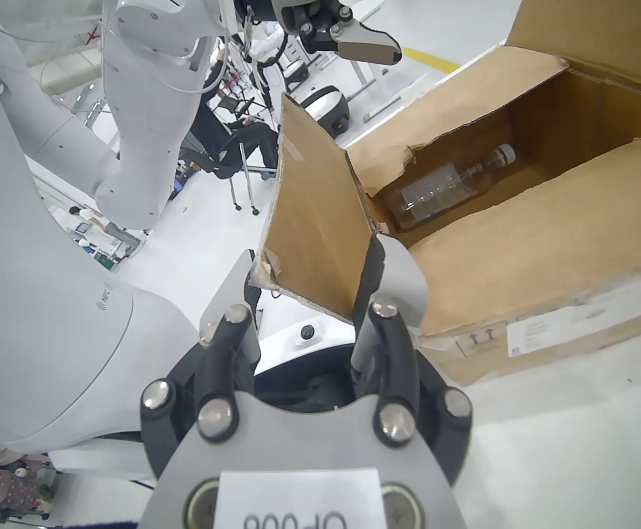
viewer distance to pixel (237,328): 7.8 centimetres
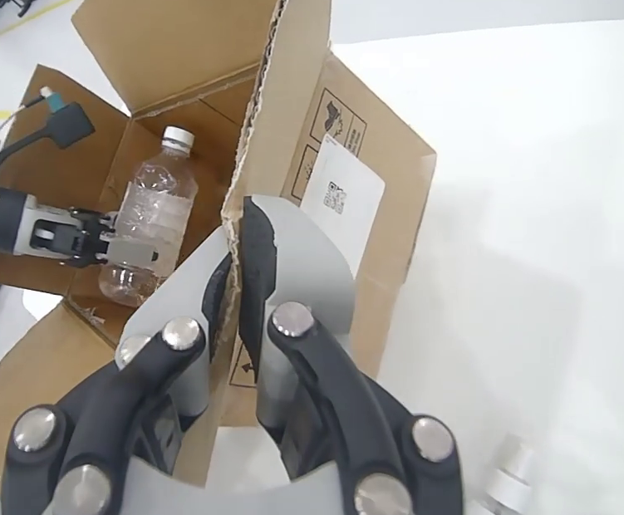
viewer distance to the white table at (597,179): 36.9 centimetres
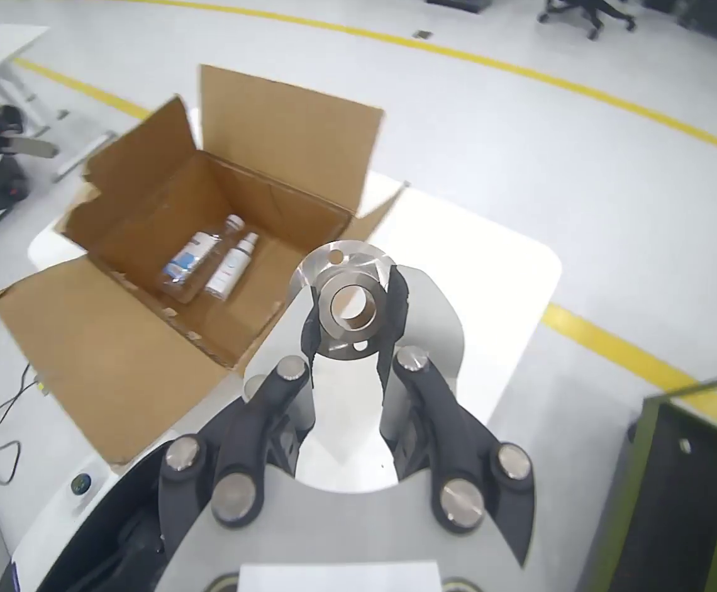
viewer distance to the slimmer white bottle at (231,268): 51.8 centimetres
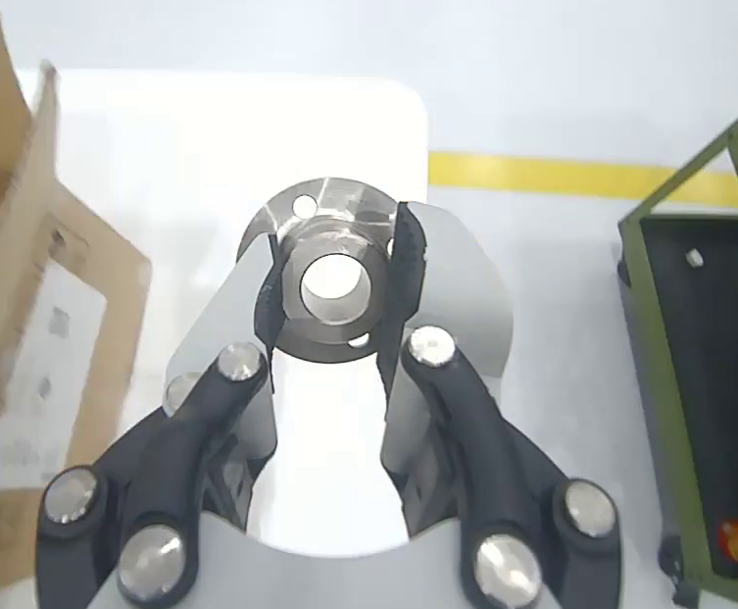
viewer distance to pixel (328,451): 38.9 centimetres
